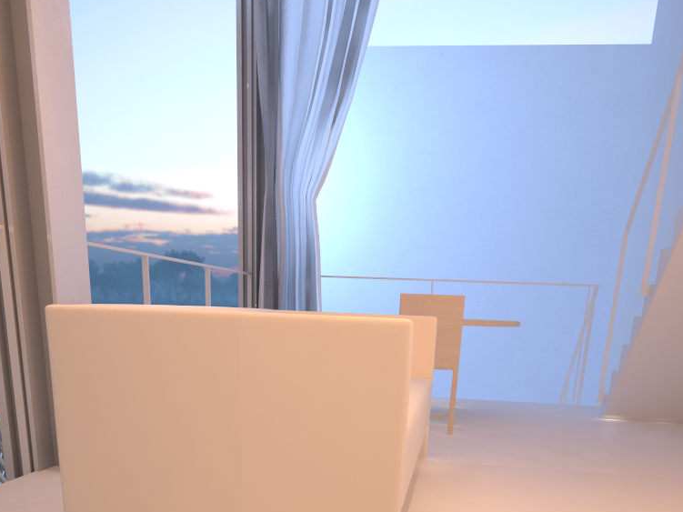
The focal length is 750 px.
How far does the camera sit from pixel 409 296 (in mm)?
2407

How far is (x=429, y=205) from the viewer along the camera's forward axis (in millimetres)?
9614

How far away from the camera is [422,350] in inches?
76.3

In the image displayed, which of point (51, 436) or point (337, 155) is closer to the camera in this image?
point (51, 436)

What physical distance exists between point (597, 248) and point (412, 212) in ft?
6.98

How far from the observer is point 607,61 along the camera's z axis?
944cm

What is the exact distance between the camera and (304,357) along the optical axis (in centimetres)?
101

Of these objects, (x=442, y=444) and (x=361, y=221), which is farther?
(x=361, y=221)

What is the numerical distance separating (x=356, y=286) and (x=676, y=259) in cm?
740

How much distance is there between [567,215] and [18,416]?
844 cm

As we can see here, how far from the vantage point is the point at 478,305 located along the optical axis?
9.45 metres

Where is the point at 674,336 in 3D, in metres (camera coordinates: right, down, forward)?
(1.08, 0.24, 2.56)

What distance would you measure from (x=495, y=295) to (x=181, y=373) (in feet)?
28.3

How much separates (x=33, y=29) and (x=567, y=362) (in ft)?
27.6

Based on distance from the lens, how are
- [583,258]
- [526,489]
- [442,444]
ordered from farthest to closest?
[583,258], [442,444], [526,489]

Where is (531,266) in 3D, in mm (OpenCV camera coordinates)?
(2182, 121, 9397)

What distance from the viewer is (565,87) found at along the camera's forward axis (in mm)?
9481

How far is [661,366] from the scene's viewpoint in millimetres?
2669

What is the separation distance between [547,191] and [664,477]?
787 centimetres

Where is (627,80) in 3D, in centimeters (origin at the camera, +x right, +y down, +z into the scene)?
(299, -166, 939)

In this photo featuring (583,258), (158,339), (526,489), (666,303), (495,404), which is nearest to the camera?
(158,339)

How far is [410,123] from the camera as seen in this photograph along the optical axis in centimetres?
971

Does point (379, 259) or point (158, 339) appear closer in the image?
point (158, 339)
